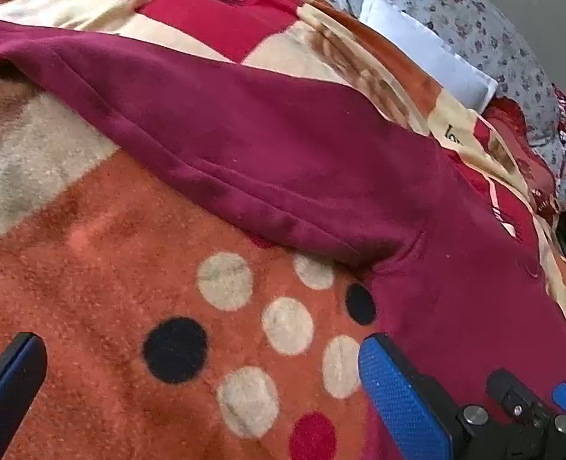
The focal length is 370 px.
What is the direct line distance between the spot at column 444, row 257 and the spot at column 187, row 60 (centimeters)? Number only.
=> 25
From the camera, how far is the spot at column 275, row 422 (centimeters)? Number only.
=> 16
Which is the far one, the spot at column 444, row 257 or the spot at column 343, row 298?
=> spot at column 444, row 257
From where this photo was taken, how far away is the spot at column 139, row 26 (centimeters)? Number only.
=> 27
